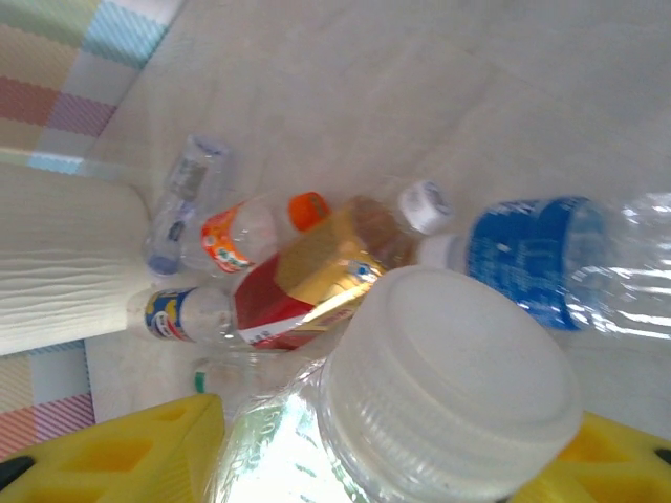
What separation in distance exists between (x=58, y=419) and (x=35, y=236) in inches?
17.82

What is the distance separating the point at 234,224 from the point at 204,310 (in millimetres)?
97

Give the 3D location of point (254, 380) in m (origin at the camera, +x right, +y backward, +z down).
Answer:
(-0.076, -0.412, 0.128)

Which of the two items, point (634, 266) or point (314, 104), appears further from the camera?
point (314, 104)

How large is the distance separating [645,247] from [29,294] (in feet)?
1.771

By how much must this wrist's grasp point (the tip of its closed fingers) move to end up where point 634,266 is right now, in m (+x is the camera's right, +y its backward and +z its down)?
(0.127, -0.080, -0.029)

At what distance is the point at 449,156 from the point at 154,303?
0.333 m

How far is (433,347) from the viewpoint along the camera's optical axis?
0.206 feet

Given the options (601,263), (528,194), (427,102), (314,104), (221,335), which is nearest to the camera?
(601,263)

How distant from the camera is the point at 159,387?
0.551 metres

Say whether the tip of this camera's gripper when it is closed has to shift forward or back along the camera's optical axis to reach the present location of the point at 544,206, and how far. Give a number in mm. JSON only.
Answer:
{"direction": "forward", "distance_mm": 98}

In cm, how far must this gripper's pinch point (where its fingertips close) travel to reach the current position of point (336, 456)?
2.8

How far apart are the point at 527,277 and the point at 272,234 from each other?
23.9 cm

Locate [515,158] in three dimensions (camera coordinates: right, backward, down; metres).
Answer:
(0.111, -0.246, -0.056)

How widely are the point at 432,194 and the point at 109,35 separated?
1.661 ft

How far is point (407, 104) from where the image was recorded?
0.968 ft

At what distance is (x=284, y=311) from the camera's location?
288 millimetres

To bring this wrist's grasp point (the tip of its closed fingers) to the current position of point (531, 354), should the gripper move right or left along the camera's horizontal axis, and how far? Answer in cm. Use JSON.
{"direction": "right", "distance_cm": 3.1}

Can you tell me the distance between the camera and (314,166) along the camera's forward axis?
357 mm

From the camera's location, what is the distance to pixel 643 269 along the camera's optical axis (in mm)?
173

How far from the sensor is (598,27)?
0.712 ft

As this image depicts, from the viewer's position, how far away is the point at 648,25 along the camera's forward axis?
0.203 meters

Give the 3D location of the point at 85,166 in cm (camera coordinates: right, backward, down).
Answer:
(-44.0, -73.3, -15.6)

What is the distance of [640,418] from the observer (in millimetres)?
207

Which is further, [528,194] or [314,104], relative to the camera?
[314,104]

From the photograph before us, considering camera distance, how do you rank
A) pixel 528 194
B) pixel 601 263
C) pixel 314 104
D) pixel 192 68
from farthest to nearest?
pixel 192 68 > pixel 314 104 > pixel 528 194 > pixel 601 263

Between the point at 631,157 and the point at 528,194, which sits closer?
the point at 631,157
